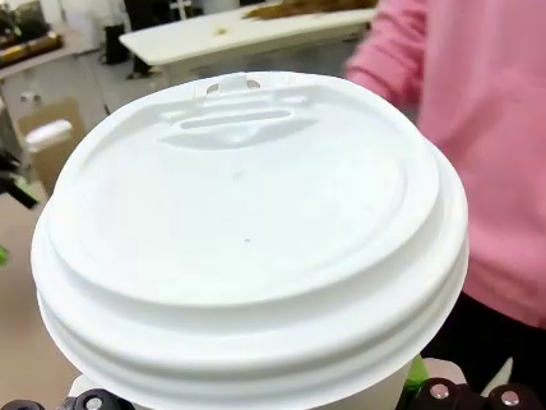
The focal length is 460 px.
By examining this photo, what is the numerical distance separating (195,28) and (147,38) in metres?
0.200

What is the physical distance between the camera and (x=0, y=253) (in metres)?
0.441

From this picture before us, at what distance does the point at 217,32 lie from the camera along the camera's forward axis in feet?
5.538

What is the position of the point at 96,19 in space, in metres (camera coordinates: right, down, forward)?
(-2.210, -2.363, 5.287)

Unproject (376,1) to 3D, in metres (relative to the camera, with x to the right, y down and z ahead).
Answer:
(0.454, -0.864, 1.830)

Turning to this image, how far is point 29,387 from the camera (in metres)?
0.445

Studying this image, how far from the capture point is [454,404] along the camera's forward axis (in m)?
0.091

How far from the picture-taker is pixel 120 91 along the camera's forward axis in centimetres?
386.2

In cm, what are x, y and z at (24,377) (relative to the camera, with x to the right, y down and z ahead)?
(-28.4, 20.0, 45.8)

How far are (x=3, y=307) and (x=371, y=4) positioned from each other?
1.817 metres

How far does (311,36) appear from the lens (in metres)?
1.654

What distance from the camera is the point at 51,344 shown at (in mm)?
499

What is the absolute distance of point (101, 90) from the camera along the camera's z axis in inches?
155.80

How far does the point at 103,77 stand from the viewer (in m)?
4.309
